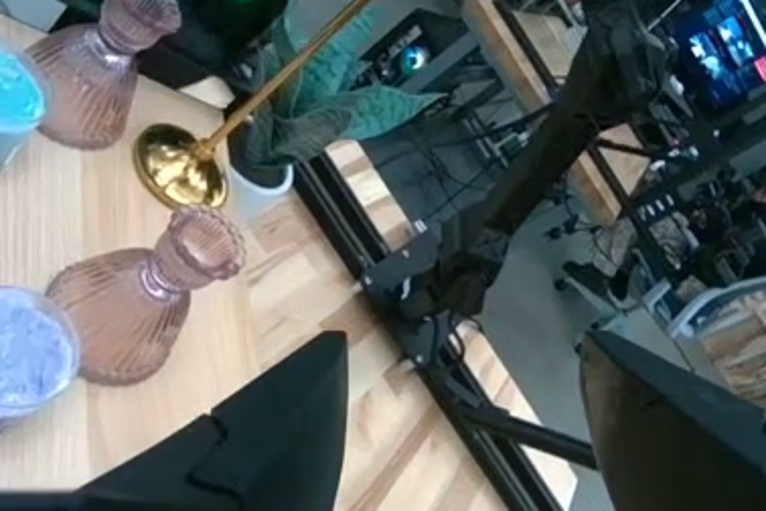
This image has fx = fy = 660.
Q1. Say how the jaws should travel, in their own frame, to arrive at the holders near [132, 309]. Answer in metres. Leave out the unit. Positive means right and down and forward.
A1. [-0.142, 0.076, 0.187]

